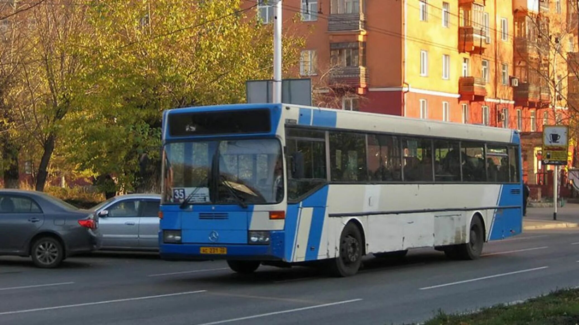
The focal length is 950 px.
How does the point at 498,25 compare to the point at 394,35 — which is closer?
the point at 394,35

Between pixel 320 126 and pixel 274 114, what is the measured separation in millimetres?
1251

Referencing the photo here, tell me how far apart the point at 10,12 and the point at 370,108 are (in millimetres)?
26523

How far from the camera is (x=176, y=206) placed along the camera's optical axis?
53.9 feet

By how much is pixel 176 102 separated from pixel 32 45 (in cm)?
691

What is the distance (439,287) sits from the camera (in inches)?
632

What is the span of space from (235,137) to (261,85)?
341 inches

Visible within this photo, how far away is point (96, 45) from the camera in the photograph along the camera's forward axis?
3083cm

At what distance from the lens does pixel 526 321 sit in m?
10.7

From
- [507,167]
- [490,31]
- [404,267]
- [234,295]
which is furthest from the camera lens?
[490,31]

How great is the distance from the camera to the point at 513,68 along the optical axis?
66875 mm

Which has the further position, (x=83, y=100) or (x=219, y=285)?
(x=83, y=100)

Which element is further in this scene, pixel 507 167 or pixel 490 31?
pixel 490 31

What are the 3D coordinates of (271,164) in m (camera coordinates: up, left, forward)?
(-0.03, 0.31, 15.92)

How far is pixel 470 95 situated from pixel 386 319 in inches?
1911

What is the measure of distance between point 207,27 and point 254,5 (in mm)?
1728

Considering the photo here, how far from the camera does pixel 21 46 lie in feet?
110

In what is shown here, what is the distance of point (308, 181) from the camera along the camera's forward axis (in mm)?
16500

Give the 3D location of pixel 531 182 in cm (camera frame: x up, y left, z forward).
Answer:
(-144, -1781, 6969)

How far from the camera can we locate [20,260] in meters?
21.4

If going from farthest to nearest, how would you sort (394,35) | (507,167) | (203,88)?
(394,35), (203,88), (507,167)

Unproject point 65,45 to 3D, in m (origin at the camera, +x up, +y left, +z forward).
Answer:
(3.93, 7.52, 31.83)

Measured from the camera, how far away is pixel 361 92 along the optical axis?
52.9 meters
